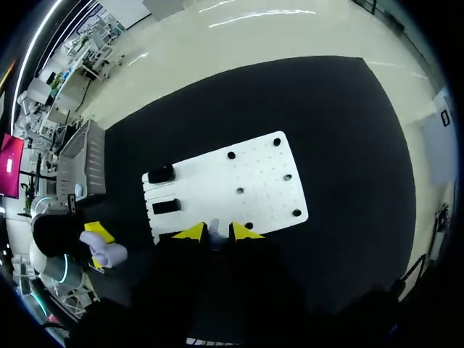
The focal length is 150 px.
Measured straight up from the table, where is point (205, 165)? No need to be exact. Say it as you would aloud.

zero inches

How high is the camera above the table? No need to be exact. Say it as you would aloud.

ten inches

